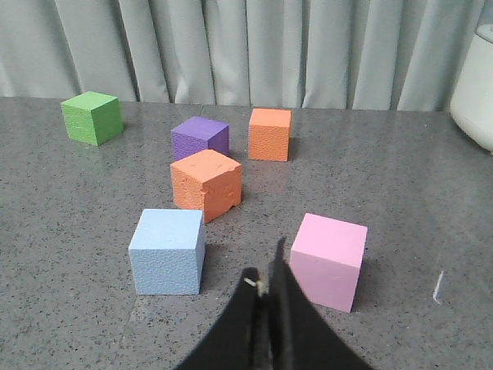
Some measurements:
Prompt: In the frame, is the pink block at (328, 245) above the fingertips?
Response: Yes.

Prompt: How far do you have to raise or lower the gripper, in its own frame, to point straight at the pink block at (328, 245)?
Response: Move the gripper 4.2 in down.

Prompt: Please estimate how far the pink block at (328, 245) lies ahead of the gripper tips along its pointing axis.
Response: Close to 8.9 in.

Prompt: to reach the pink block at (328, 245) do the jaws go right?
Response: Yes

